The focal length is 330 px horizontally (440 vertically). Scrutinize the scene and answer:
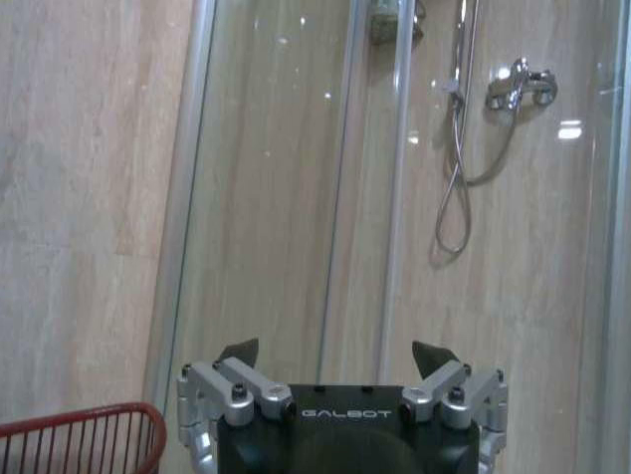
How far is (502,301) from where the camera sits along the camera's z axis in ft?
3.46

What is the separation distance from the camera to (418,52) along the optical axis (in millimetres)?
1304

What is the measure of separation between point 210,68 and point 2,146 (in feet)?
1.21

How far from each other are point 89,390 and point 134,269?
0.17 meters

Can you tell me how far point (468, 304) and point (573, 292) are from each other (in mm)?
296

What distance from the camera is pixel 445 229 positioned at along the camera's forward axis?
1.18 metres

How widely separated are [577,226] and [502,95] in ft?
1.33

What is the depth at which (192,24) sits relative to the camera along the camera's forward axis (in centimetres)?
70.2

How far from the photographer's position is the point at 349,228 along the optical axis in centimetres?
50.4

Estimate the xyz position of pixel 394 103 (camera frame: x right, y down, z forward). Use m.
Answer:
(0.126, -0.159, 0.513)

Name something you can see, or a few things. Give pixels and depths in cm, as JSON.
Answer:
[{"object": "hamper", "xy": [82, 441], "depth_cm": 54.4}]

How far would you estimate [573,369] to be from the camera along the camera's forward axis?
3.072 feet

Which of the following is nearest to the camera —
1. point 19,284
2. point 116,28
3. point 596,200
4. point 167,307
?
point 19,284

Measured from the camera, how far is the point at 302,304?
1.749 ft

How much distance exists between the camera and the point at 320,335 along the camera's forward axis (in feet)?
1.65

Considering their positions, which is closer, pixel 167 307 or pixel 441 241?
pixel 167 307

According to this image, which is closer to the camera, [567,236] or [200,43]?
[200,43]

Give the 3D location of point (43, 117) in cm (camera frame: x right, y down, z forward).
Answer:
(-41.7, -13.8, 50.5)
